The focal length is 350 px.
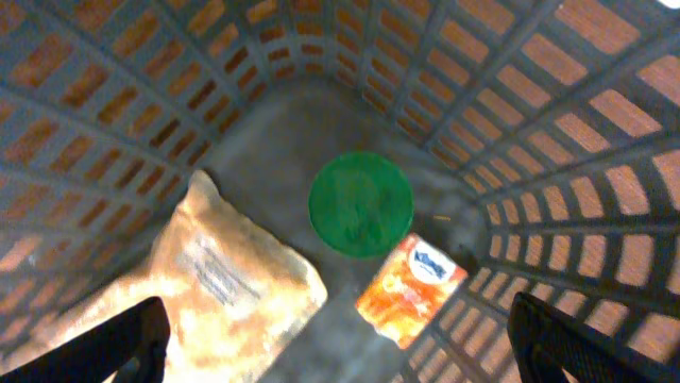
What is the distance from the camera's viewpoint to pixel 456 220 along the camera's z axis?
0.289m

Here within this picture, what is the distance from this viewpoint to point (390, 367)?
270mm

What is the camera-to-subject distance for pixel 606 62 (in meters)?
0.122

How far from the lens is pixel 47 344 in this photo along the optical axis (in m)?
0.266

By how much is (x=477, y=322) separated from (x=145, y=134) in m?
0.249

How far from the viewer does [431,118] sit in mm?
238

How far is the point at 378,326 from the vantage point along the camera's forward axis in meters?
0.260

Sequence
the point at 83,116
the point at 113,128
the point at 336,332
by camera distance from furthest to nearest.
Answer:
the point at 336,332 > the point at 113,128 > the point at 83,116

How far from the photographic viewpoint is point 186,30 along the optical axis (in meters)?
0.192

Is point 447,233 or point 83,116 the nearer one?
point 83,116

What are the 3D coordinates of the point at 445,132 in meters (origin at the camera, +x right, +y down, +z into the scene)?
(0.073, -0.041, 0.239)

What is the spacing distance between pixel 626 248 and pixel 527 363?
0.106m

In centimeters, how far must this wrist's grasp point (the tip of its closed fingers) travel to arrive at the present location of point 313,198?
12.3

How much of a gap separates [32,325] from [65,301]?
2.3 centimetres

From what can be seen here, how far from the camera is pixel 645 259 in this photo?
14.3 centimetres

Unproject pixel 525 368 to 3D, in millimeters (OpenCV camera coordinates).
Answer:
(47, 45, 88)

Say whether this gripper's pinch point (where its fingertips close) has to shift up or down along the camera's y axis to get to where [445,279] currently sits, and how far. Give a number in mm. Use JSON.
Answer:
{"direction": "down", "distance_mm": 32}

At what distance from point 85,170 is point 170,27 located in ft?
0.324

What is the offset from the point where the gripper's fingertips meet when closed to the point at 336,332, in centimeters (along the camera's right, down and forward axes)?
(-0.3, 8.1, 18.6)

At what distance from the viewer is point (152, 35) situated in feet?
0.584

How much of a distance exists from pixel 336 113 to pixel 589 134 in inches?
7.67

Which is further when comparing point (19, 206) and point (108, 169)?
point (108, 169)

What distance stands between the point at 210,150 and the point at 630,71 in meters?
0.270

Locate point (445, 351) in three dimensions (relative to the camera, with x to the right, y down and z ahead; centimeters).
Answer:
(7.1, 10.8, 23.2)

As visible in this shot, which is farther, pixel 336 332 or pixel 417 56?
pixel 336 332

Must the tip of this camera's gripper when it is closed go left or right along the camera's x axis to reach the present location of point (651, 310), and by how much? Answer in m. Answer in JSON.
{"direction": "right", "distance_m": 0.121}

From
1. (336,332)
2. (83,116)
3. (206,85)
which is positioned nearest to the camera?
(83,116)
